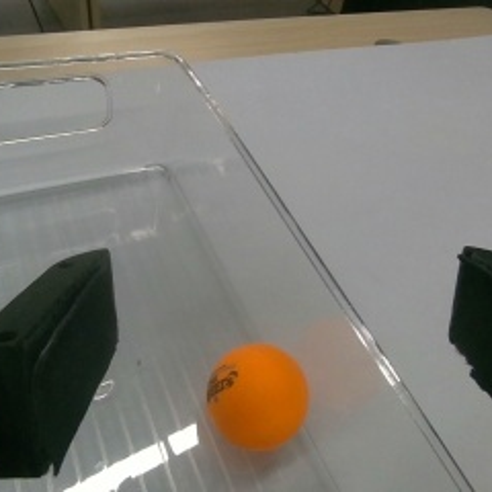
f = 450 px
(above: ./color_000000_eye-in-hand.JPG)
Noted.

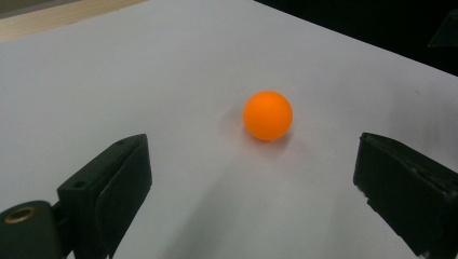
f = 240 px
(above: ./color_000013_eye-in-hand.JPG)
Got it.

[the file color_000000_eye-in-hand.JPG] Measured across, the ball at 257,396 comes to 39 mm.
